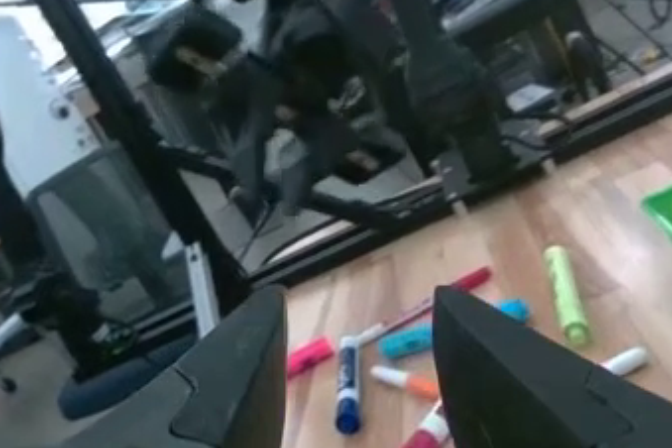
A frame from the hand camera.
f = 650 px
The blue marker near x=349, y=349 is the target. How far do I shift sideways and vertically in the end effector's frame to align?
3.2cm right, then 25.5cm down
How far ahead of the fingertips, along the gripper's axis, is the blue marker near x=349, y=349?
36.8cm
